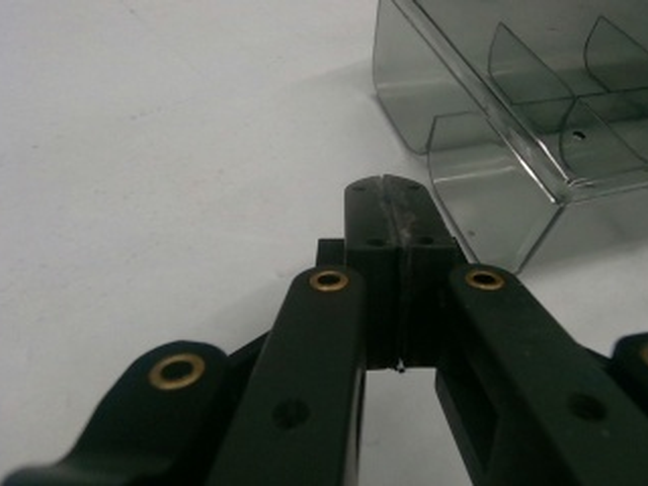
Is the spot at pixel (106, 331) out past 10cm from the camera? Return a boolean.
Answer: True
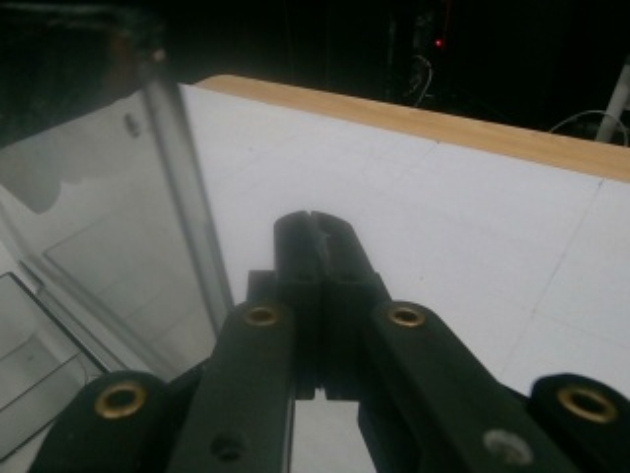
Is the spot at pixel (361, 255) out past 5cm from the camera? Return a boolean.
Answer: True
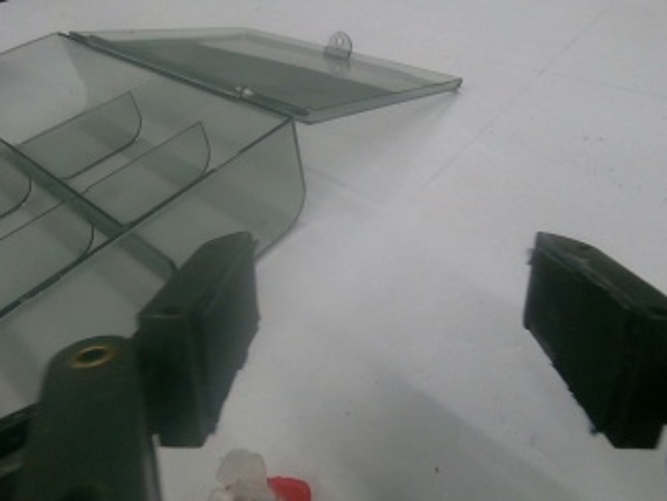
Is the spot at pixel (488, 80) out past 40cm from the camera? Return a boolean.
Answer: False
